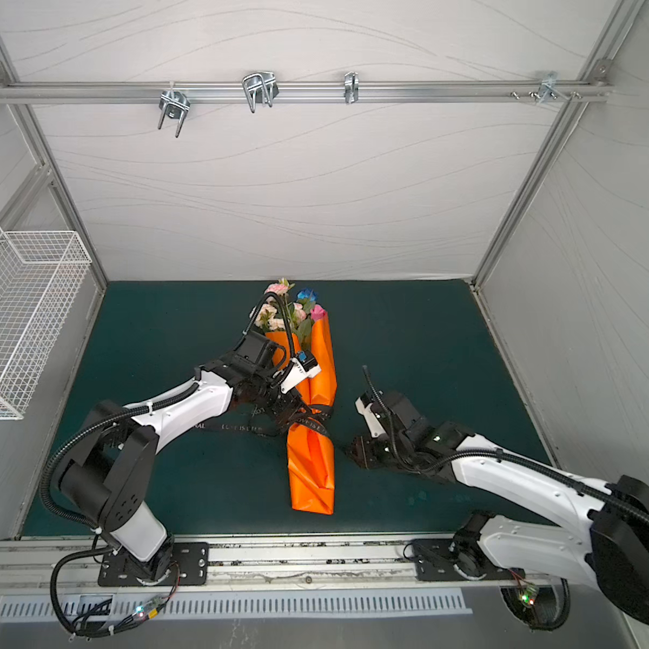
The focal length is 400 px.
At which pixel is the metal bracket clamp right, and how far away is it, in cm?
(549, 87), 78.2 cm
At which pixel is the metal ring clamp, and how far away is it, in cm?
(351, 90), 80.0 cm
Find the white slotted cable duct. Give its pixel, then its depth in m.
(430, 600), 0.723 m
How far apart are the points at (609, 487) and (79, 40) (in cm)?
111.1
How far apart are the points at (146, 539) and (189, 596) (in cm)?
20.5
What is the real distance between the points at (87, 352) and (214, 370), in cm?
58.4
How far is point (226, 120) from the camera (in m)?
0.883
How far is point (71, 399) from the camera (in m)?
0.986
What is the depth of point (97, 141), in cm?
92.3
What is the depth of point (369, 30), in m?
0.759
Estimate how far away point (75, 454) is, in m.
0.471
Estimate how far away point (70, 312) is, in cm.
73.9
